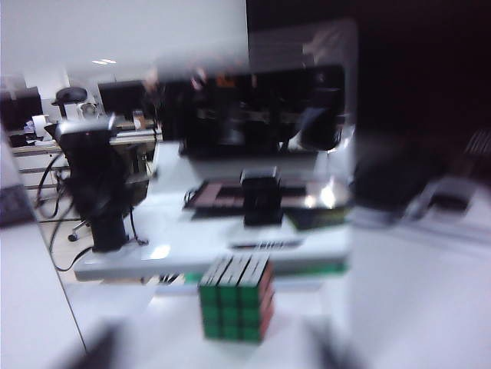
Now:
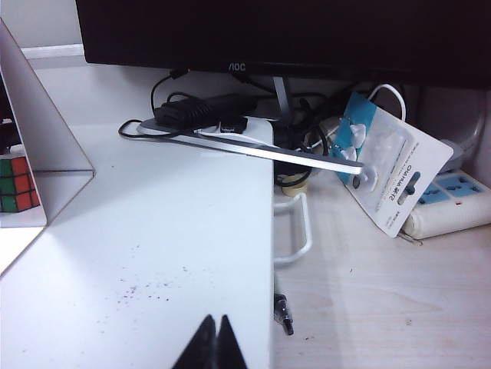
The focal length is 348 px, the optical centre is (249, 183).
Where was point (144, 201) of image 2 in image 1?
[428, 338]
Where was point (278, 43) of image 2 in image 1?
out of view
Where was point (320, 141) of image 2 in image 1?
out of view
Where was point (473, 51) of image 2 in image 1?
out of view
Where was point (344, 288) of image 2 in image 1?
out of view
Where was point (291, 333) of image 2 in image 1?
out of view
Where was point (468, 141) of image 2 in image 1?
out of view
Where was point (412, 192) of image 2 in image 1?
out of view
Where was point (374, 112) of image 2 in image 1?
out of view
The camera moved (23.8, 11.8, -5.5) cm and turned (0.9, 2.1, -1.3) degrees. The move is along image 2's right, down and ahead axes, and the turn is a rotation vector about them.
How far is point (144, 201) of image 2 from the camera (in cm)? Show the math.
Match in image 1: (428, 338)
Lens distortion: small
Without the rotation = (428, 338) rotated by (-0.9, -2.1, 1.3) degrees = (410, 346)
Parallax in x = 410 - 144 = 266 px
Pixels from centre = 410 - 249 = 161 px
Depth = (focal length * move right - pixels from centre * move ahead) / parallax = (348 * 23.8 - 161 * (-5.5)) / 266 = (8282.4 - (-885.5)) / 266 = 9167.9 / 266 = 34.5 cm
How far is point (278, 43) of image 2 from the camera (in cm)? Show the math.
Match in image 1: out of view, so can't triangulate
Estimated depth: about 39.3 cm
